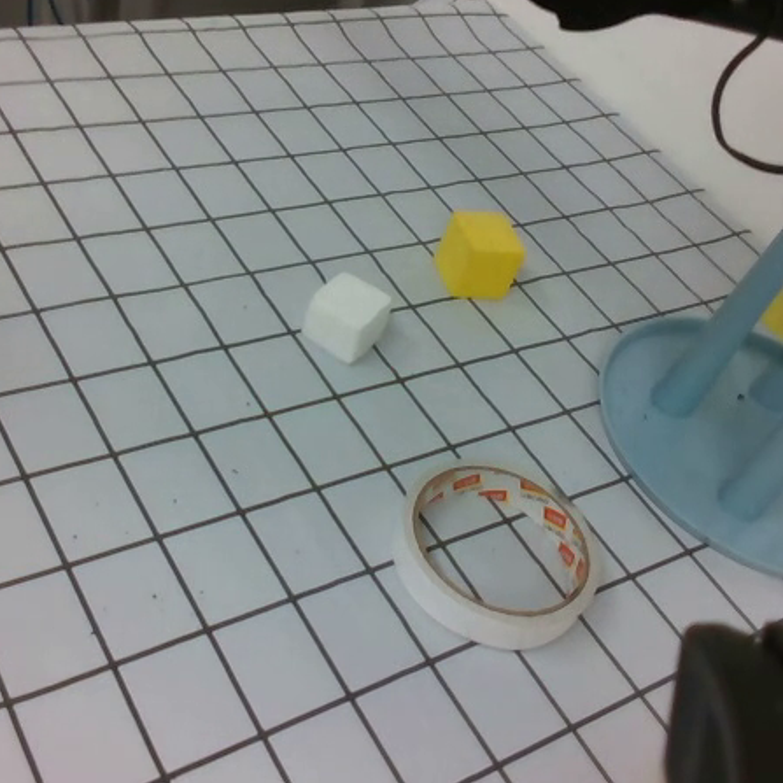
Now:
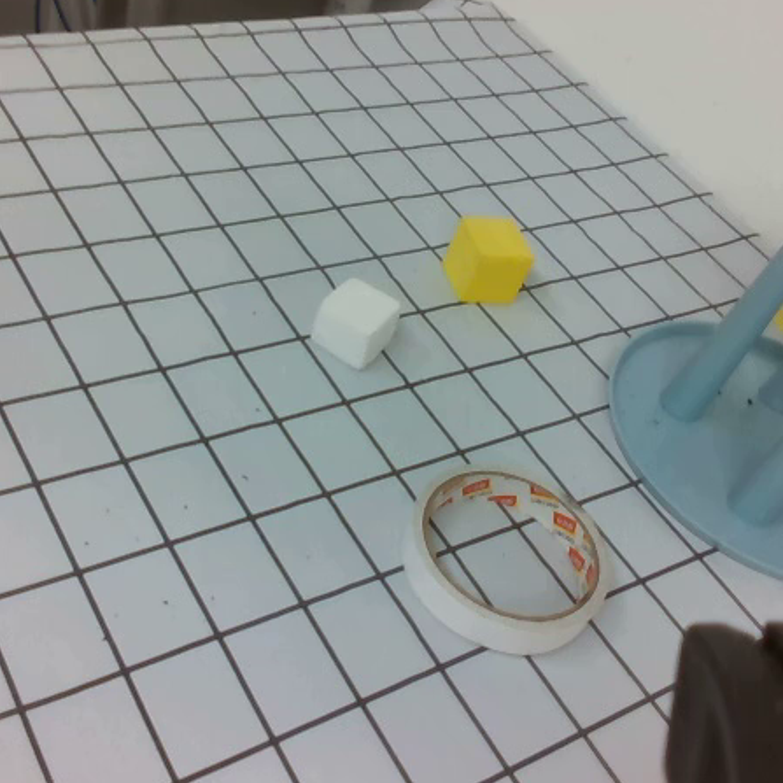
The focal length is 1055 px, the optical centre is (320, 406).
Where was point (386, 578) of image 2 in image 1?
[376, 573]
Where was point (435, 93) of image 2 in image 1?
[427, 88]
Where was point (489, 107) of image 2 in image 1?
[481, 103]
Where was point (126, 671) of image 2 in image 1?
[115, 665]
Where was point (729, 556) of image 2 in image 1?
[719, 551]
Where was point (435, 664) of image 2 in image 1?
[424, 659]
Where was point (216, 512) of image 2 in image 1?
[205, 506]
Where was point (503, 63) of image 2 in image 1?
[496, 59]
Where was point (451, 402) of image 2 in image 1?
[441, 396]
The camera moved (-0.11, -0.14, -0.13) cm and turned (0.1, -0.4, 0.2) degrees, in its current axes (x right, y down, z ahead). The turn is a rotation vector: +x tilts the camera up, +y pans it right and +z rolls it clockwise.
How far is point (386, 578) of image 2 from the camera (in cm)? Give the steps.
In image 1: (376, 573)
Lens distortion: small
Without the rotation = (376, 573) rotated by (-0.1, 0.4, -0.2) degrees = (384, 575)
Disparity in y = 575 − 578 = -3 px, too small to triangulate
Depth by eye ≈ 45.3 cm
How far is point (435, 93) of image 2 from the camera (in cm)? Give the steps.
In image 1: (427, 88)
Lens distortion: small
Without the rotation = (427, 88) rotated by (-0.1, 0.4, -0.2) degrees = (433, 89)
Disparity in y = 89 − 93 = -4 px, too small to triangulate
Depth by eye ≈ 75.0 cm
